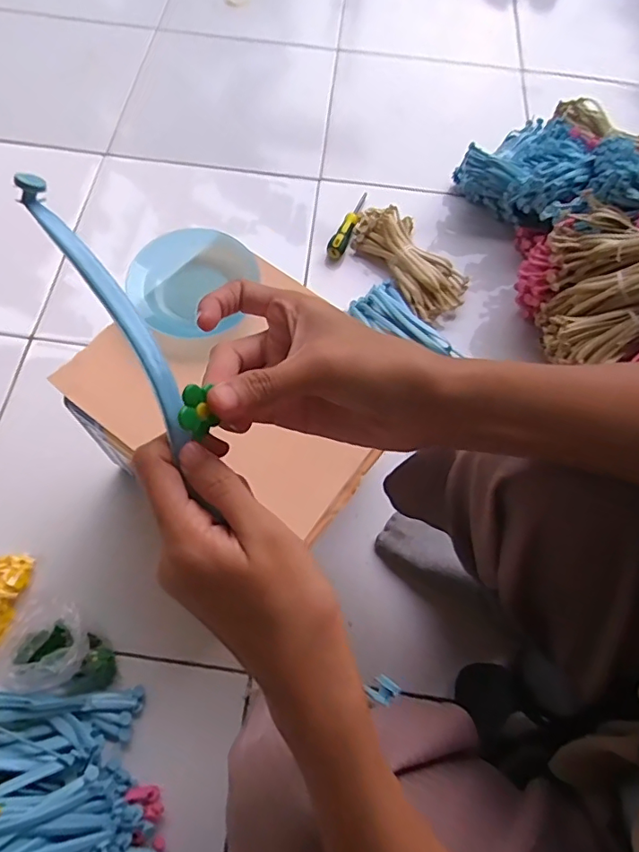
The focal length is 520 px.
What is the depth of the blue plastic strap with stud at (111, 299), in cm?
22.5
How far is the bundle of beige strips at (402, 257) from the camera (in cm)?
85.6
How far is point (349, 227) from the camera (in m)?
0.884
